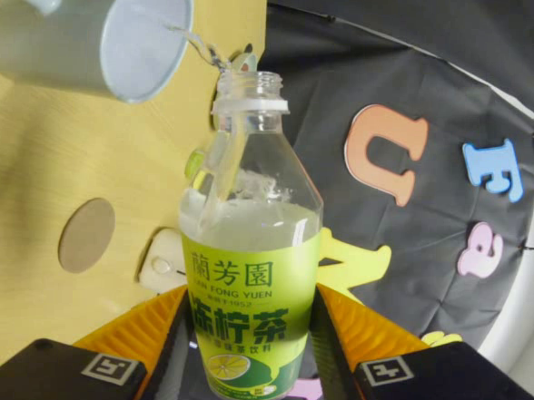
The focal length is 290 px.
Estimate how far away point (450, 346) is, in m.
0.069
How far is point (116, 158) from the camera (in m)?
0.381
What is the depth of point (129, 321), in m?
0.103
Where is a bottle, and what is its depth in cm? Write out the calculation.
Location: (252, 204)
Opposite edges: (183, 238), (319, 238)
Size in the image = 319 - 183 = 136 px
Actual size ≈ 5.5 cm
Distance from the camera = focal length · actual size / size in the image = 290 · 5.5 / 136 = 11.7 cm
